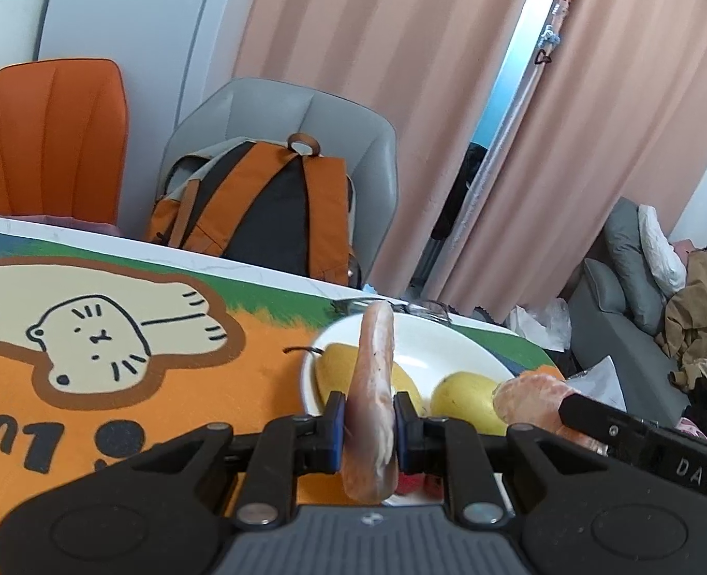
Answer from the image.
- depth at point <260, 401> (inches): 11
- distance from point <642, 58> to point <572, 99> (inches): 20
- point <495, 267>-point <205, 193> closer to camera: point <205, 193>
